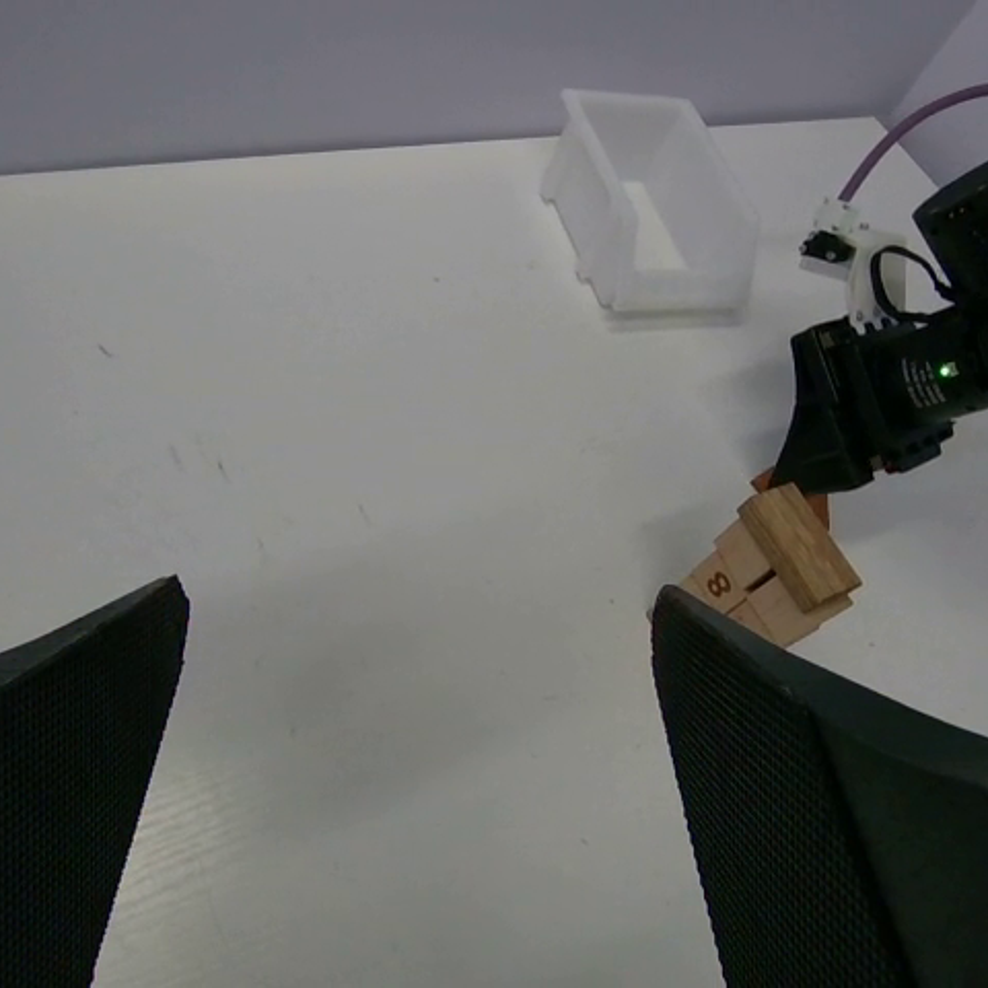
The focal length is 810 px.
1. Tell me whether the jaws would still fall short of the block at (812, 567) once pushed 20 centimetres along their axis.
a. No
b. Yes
a. No
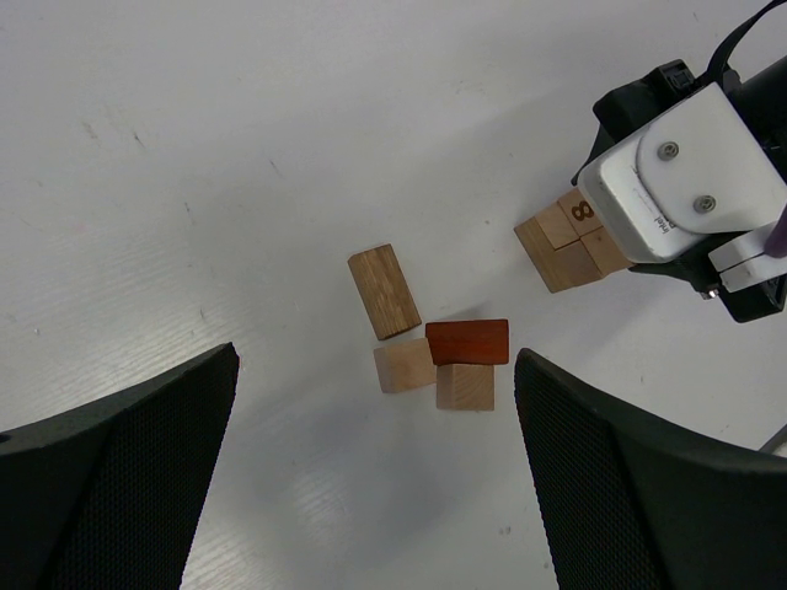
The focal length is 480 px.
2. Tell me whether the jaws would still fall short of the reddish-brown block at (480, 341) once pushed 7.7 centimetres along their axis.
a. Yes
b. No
a. Yes
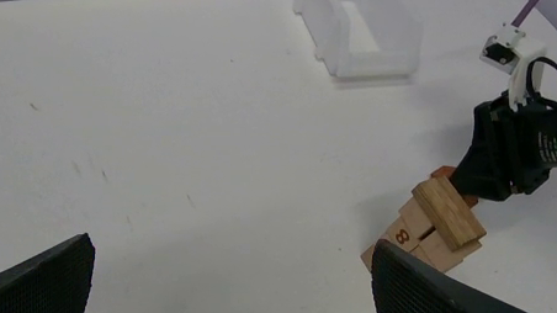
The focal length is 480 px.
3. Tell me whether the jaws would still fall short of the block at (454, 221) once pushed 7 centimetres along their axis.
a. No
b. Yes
b. Yes
